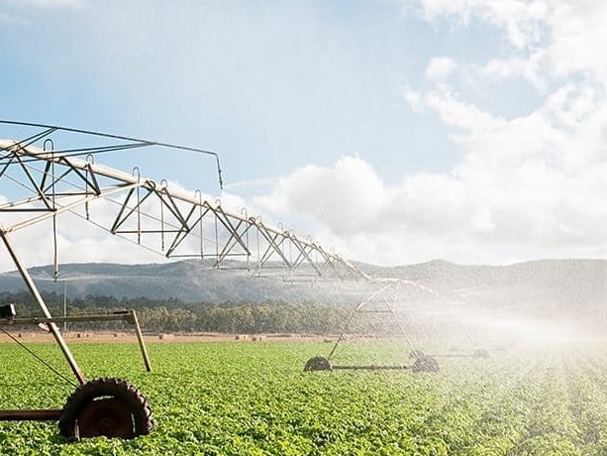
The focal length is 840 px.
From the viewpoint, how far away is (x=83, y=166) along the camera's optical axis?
15698 millimetres

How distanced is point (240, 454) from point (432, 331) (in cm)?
3876

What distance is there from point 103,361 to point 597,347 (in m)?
48.3

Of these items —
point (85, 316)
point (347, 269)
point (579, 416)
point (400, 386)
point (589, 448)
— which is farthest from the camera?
point (347, 269)

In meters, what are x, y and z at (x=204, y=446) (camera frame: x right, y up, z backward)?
(-1.49, -3.29, -12.53)

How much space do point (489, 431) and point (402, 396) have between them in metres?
5.51

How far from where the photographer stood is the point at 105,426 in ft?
42.4

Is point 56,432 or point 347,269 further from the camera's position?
point 347,269

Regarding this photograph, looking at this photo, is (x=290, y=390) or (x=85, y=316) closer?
(x=85, y=316)

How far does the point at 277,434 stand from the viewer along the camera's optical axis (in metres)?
14.6

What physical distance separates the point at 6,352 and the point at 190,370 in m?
22.0

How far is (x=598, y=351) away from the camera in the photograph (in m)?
65.1

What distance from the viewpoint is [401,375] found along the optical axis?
99.1 ft

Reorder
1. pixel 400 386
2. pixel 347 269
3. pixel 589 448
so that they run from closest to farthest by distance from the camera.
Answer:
pixel 589 448 → pixel 400 386 → pixel 347 269

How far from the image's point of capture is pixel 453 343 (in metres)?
55.8

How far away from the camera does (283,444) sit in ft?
42.1

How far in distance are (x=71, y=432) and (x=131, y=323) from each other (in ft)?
7.17

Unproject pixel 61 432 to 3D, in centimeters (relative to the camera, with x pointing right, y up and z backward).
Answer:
(-381, -323, -1291)

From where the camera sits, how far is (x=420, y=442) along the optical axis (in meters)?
14.3

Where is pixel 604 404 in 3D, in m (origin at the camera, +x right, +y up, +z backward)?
(7.92, -4.68, -22.97)

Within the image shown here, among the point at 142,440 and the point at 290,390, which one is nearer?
the point at 142,440

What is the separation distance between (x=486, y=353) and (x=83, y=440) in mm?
30266

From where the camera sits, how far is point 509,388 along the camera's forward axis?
26463mm
